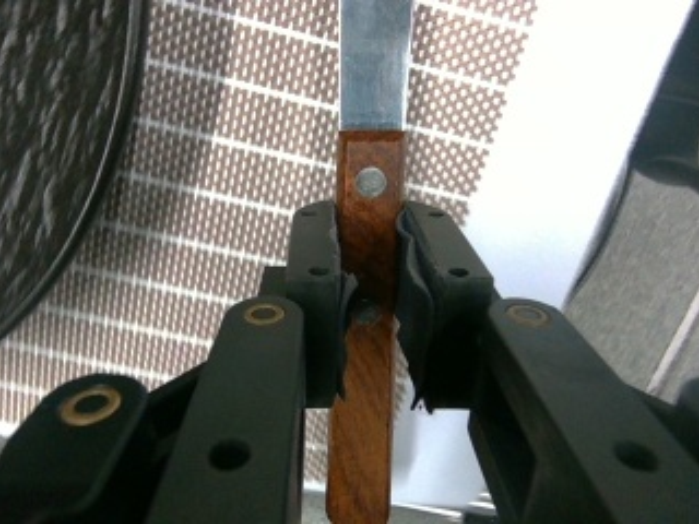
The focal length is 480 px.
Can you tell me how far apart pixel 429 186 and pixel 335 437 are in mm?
62

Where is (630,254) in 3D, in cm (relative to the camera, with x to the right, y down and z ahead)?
(46.1, -1.3, 79.1)

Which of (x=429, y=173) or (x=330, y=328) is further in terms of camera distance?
(x=429, y=173)

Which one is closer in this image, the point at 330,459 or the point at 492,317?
the point at 492,317

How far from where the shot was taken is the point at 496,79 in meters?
0.106

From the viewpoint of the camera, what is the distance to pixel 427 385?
8.4 centimetres

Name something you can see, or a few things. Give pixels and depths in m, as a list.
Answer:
- knife (372,208): 0.099 m

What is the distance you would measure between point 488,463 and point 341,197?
57 mm

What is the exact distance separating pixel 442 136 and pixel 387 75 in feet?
0.073

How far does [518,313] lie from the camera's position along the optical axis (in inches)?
2.96

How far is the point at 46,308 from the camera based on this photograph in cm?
11.6

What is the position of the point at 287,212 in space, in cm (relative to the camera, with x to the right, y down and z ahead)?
(-1.5, -1.2, 11.2)

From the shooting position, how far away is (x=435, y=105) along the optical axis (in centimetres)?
10.7

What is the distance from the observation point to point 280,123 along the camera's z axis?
105mm

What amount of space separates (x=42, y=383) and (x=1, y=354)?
1.2 centimetres

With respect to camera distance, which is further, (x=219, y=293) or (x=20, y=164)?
(x=219, y=293)

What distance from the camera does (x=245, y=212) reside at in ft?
0.364

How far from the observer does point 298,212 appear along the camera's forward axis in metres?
0.109
